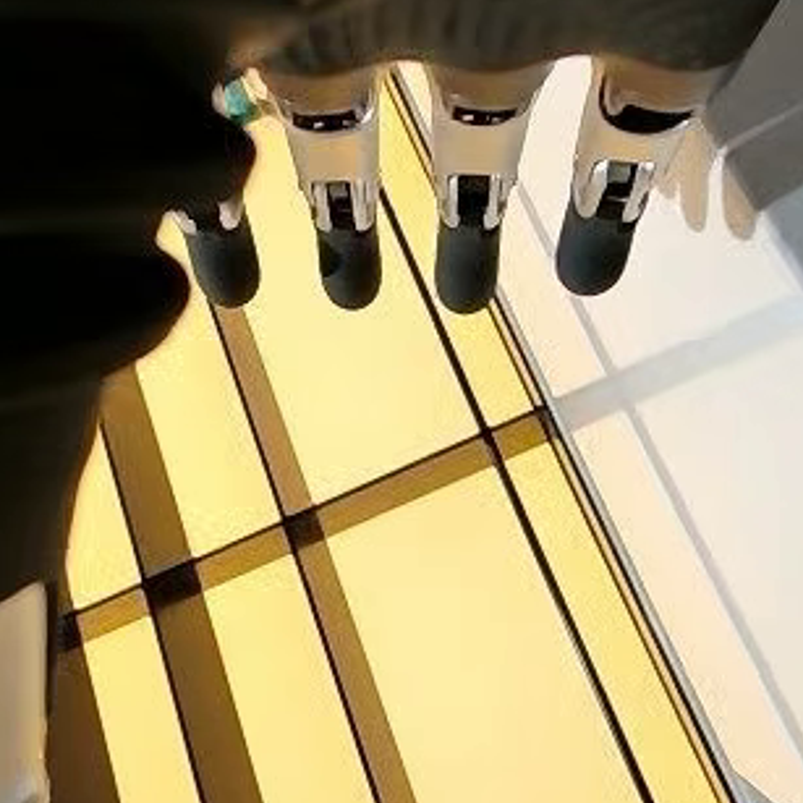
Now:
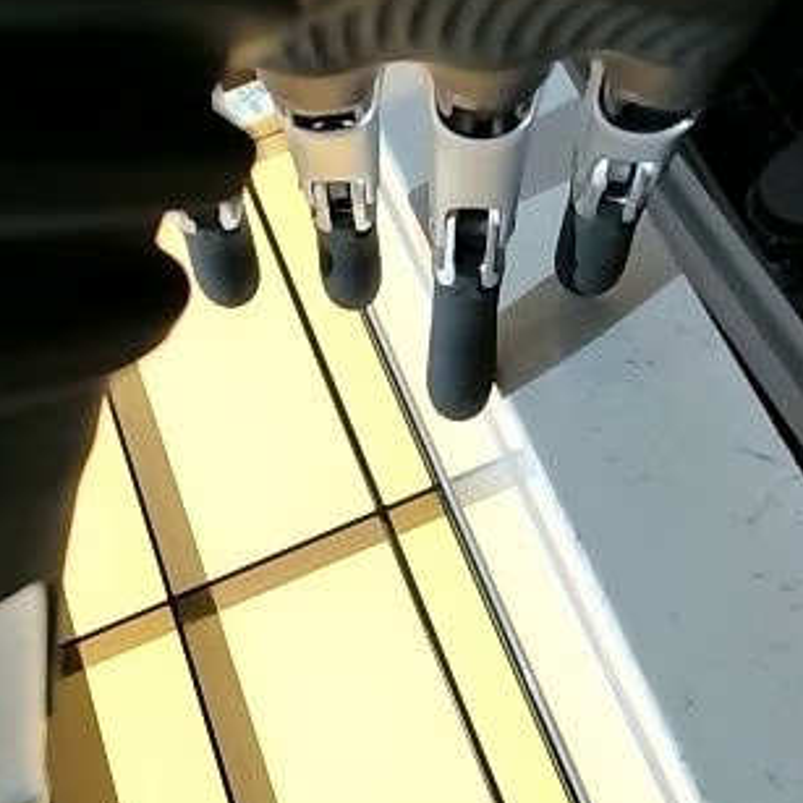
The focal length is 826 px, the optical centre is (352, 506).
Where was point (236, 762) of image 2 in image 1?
[353, 685]
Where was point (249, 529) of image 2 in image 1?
[352, 453]
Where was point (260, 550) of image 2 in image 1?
[365, 473]
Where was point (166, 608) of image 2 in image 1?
[279, 529]
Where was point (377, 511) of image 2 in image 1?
[482, 433]
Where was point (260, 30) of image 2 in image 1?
on the gripper
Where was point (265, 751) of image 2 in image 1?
[378, 671]
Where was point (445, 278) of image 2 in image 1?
on the gripper
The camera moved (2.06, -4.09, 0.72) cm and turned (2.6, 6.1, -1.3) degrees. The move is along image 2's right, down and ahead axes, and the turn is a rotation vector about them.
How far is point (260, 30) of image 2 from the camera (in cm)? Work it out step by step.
Same point in image 1: it moves with the camera, so can't triangulate
Estimated depth ≈ 6.1 cm
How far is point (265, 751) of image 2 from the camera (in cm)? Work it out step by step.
Same point in image 1: (378, 671)
Lens distortion: small
Without the rotation = (378, 671) rotated by (-2.6, -6.1, 1.3) degrees = (286, 710)
Parallax in y = 710 − 751 = -41 px
Pixels from centre = 710 − 506 = 204 px
Depth = (focal length × move down − pixels from centre × move ahead) ÷ parallax = (826 × (-4.09) − 204 × 0.72) ÷ (-41) = (-3378.34 − 146.88) ÷ (-41) = -3525.22 ÷ (-41) = 86.0 cm
